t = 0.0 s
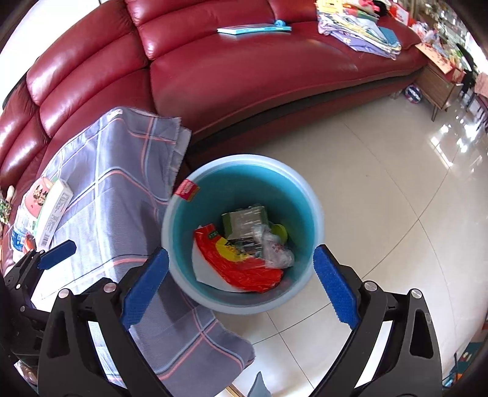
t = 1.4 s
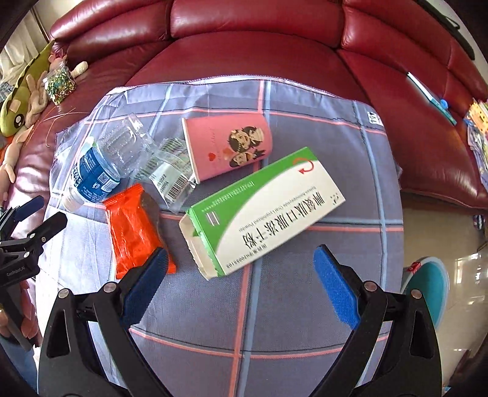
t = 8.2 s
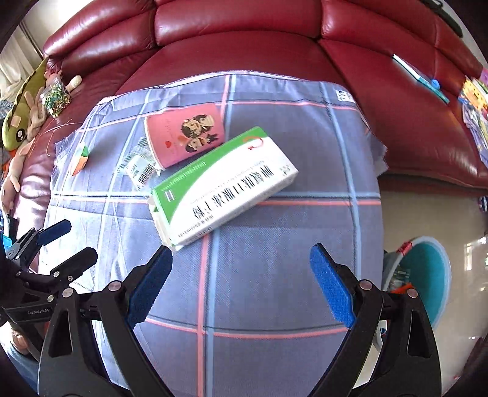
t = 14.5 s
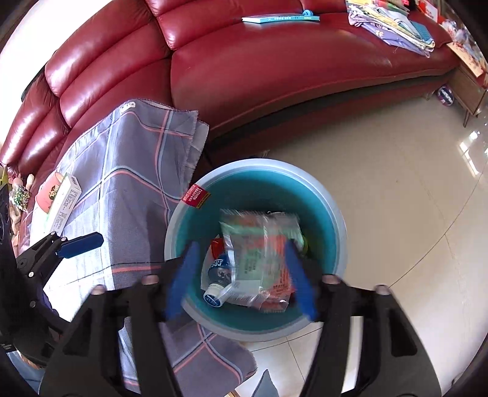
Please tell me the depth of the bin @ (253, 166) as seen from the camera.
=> 25.1cm
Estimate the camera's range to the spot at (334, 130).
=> 71.2cm
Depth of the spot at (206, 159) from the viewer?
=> 55.3cm
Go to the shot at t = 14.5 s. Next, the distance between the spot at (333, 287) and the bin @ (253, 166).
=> 19.9cm
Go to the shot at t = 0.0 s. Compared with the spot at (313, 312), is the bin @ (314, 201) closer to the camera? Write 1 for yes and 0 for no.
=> 1
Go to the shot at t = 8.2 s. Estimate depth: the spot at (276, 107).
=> 25.9cm
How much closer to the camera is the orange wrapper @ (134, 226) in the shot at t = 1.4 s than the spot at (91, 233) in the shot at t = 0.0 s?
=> 4.3cm
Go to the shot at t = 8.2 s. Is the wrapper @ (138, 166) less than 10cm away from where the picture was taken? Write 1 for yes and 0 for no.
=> 0
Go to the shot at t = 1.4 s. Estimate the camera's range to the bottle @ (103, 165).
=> 17.5cm
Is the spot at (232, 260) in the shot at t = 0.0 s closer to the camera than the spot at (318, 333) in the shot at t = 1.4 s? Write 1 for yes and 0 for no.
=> 0
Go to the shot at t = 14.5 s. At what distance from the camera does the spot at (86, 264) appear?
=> 20.1cm
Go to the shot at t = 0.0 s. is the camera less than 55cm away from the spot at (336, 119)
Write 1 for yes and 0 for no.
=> 0
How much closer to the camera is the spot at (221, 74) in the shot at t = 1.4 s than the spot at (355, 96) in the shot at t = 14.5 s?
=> 10.2cm
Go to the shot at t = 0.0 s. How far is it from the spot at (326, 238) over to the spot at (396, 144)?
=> 71.9cm
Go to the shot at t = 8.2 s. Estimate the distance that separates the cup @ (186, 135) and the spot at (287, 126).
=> 13.9cm
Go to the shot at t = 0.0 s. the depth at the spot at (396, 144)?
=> 74.2cm
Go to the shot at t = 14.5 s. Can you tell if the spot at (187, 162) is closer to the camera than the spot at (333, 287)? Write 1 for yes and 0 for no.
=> 0
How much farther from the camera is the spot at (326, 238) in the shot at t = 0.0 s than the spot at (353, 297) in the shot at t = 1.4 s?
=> 56.8cm
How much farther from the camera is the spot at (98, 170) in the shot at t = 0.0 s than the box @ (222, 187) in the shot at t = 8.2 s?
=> 8.5cm
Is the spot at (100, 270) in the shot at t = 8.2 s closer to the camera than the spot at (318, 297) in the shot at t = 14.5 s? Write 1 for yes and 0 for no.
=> 0
